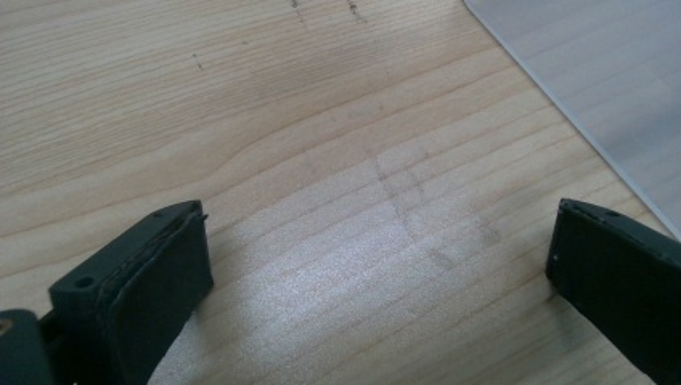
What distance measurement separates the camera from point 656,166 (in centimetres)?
10.9

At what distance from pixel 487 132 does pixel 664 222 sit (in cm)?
5.6

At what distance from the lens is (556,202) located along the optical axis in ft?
0.341

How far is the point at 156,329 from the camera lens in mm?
66

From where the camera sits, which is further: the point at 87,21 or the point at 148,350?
the point at 87,21

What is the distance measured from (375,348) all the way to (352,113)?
7.3 centimetres

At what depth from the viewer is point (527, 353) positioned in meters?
0.088

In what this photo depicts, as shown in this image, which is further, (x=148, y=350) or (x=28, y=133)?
(x=28, y=133)

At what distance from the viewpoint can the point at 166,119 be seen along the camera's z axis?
0.118 metres

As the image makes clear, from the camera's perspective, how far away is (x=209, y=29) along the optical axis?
13.5 cm

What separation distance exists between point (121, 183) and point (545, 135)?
0.449ft

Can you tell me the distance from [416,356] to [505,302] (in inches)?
1.11

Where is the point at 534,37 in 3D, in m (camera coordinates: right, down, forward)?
(0.073, -0.059, 0.131)

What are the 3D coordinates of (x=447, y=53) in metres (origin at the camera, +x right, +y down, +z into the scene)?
(0.039, -0.051, 0.128)

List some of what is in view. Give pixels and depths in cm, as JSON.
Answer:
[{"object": "bare wooden table", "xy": [281, 121], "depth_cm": 11.7}]

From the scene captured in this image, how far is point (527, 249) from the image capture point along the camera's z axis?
9.9 cm

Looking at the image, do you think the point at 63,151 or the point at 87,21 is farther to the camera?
the point at 87,21

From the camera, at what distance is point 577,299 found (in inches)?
3.10
